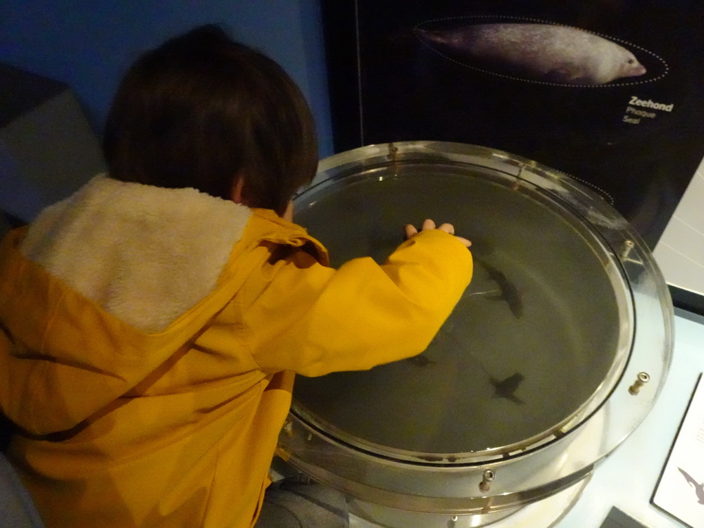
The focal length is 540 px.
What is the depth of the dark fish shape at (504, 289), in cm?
77.1
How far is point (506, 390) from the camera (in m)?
0.67
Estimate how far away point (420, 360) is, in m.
0.71
